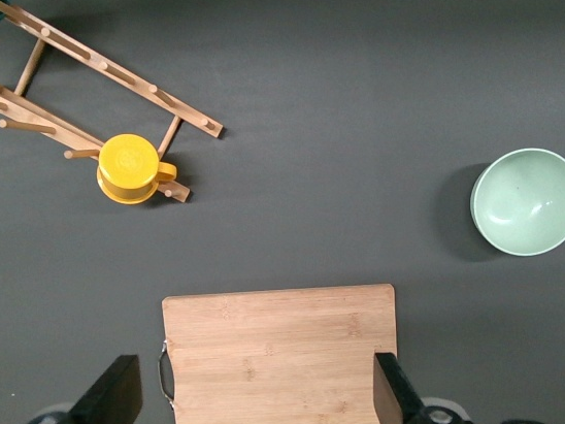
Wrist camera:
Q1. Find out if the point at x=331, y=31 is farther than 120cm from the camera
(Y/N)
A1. N

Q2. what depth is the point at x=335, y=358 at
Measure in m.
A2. Its depth is about 0.564m.

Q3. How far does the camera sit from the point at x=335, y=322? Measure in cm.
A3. Approximately 56.0cm.

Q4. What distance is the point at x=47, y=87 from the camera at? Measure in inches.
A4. The depth is 22.5in.

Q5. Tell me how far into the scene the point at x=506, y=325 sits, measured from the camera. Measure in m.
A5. Maybe 0.560m.

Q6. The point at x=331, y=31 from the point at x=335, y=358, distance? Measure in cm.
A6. Straight line: 45.4cm.

